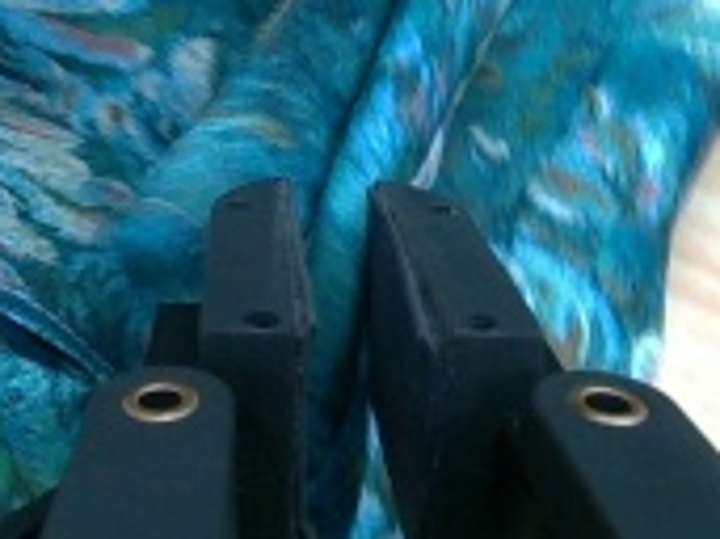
The camera sees the spot at <486, 498> at a depth of 0.077 m.
Along the camera's viewing axis, the spot at <633, 69> is 0.198 m out.
Relative to the camera, the spot at <73, 200> is deeper than the spot at <267, 402> by 0.087 m.
